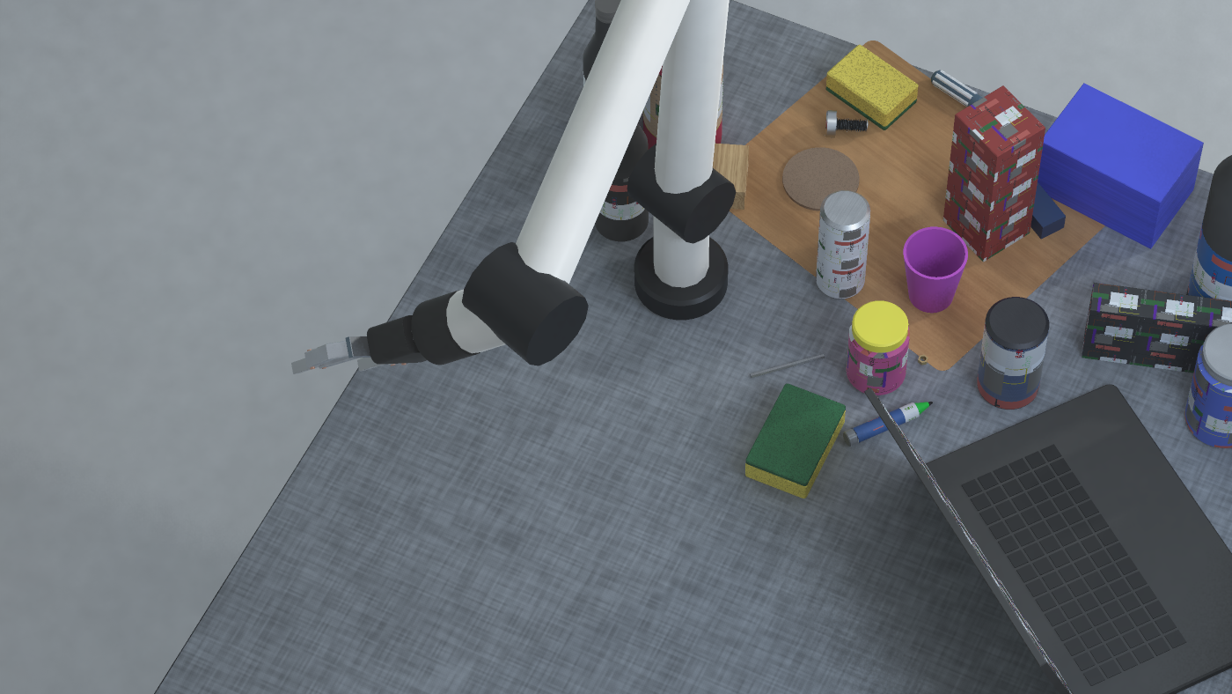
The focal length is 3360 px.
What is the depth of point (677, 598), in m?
3.435
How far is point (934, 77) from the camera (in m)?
3.786
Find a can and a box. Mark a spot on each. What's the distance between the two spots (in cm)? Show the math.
Can: pixel (1012, 352), depth ~ 346.3 cm
Box: pixel (1118, 165), depth ~ 362.5 cm
Gap across the image ~ 24.2 cm
Depth gap = 362.5 - 346.3 = 16.2 cm
Distance = sqrt(gap across the image**2 + depth gap**2) = sqrt(24.2**2 + 16.2**2) = 29.1 cm
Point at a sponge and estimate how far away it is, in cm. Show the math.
Pixel: (871, 87)
Edge pixels: (838, 63), (906, 111)
Apparent size = sqrt((906 - 838)**2 + (111 - 63)**2) = 83 px
Real size ~ 9.4 cm
Distance from the camera = focal length * real size / apparent size = 3360 * 9.4 / 83 = 380.5 cm
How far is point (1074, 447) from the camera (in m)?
3.515
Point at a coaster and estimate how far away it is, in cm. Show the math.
Pixel: (818, 176)
Edge pixels: (786, 193), (850, 160)
Apparent size = sqrt((850 - 786)**2 + (193 - 160)**2) = 72 px
Real size ~ 8.4 cm
Distance from the camera = focal length * real size / apparent size = 3360 * 8.4 / 72 = 392.0 cm
